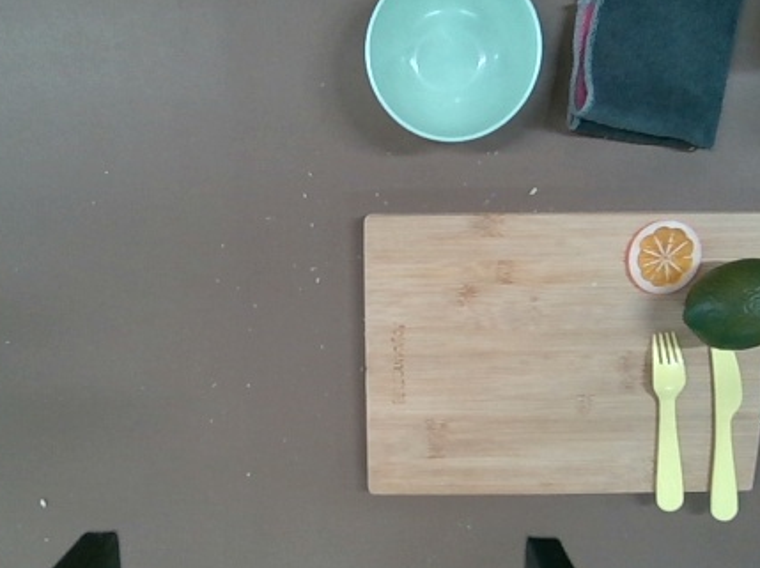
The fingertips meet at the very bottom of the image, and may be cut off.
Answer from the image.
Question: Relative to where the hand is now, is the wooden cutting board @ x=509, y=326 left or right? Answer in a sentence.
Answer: With respect to the fingers, the wooden cutting board @ x=509, y=326 is located on the right.

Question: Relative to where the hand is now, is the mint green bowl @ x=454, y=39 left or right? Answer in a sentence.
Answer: With respect to the fingers, the mint green bowl @ x=454, y=39 is located on the right.

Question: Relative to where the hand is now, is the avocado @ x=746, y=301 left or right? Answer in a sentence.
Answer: With respect to the fingers, the avocado @ x=746, y=301 is located on the right.

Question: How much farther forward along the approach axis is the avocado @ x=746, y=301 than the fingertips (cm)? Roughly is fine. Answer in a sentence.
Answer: Along where the gripper points, the separation between its tips and the avocado @ x=746, y=301 is 32 cm.

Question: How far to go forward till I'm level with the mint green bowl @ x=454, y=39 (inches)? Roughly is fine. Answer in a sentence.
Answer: Moving straight along its axis, the tool tip reaches the level of the mint green bowl @ x=454, y=39 after 14 in.

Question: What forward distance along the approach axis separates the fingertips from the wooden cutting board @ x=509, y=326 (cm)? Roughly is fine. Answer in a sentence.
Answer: Depth-wise, along the approach, the wooden cutting board @ x=509, y=326 lies in front of the fingers by 39 cm.

